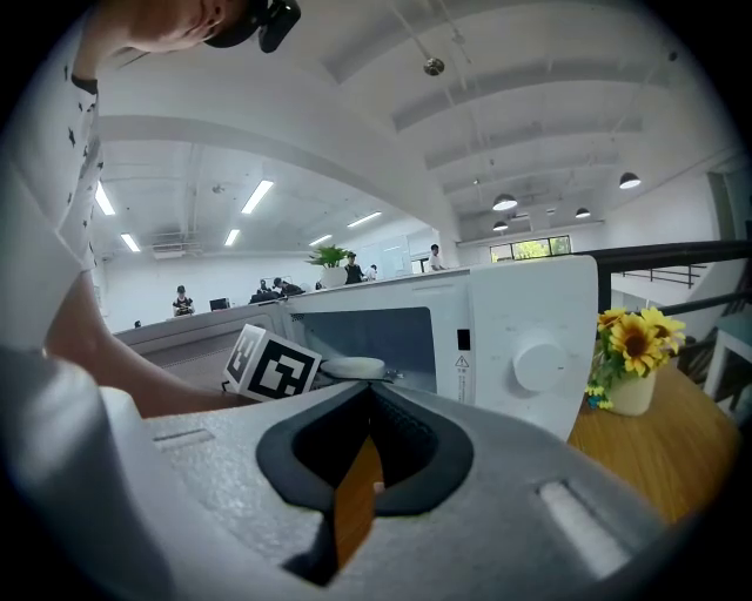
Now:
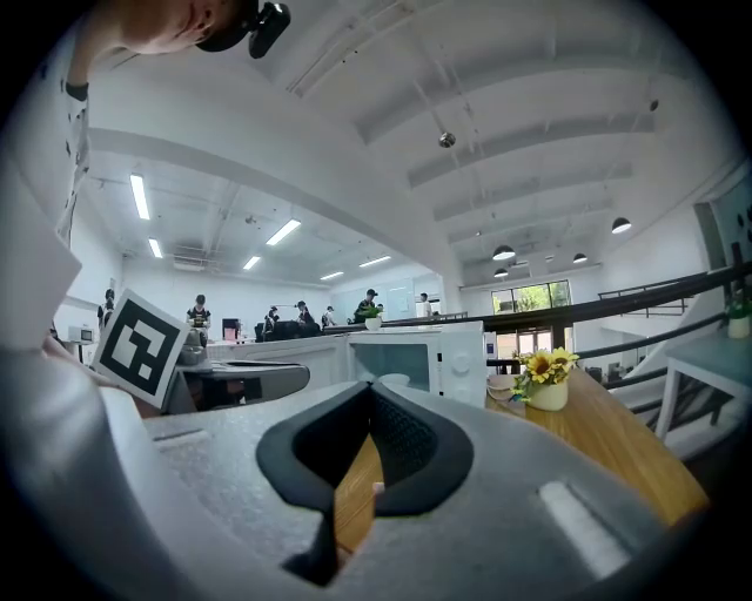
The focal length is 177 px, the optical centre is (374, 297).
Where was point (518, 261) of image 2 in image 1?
[518, 213]
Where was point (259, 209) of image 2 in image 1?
[226, 175]
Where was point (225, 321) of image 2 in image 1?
[212, 302]
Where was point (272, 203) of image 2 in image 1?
[242, 168]
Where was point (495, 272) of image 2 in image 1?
[494, 226]
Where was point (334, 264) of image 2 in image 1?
[321, 228]
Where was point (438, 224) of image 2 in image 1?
[431, 174]
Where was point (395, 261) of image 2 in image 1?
[386, 217]
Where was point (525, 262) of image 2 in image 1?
[526, 215]
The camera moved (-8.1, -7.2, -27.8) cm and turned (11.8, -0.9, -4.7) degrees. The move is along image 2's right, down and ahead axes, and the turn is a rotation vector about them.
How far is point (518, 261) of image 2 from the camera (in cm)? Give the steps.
Match in image 1: (518, 213)
Lens distortion: too large to triangulate
Depth by eye ≈ 483.0 cm
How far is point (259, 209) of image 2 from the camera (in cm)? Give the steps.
Match in image 1: (226, 175)
Lens distortion: too large to triangulate
Depth by eye ≈ 314.8 cm
